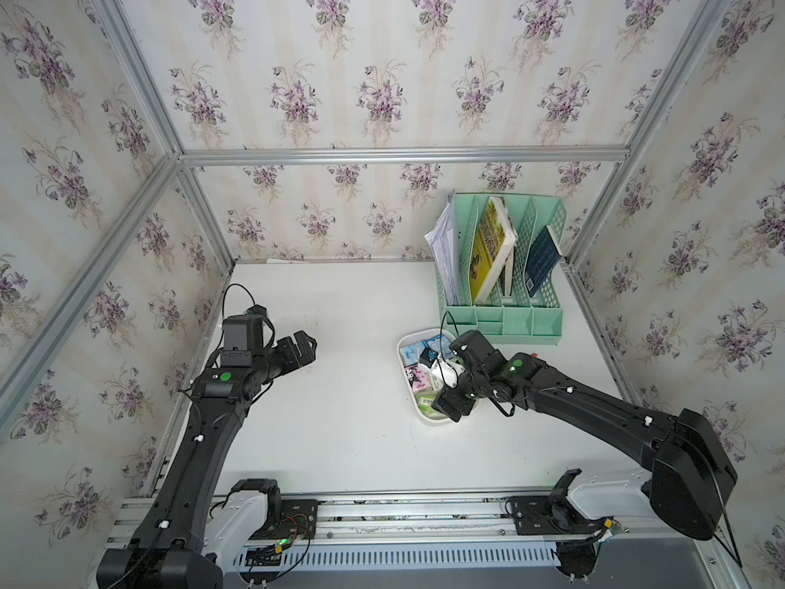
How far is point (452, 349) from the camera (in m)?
0.667
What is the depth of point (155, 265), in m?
0.903
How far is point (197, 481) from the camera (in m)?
0.432
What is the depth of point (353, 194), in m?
1.085
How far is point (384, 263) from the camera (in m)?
1.249
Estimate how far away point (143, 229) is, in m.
0.860
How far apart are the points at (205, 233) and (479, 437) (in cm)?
99.0
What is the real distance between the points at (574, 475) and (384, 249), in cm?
83.1
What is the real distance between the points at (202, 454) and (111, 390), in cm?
46.0
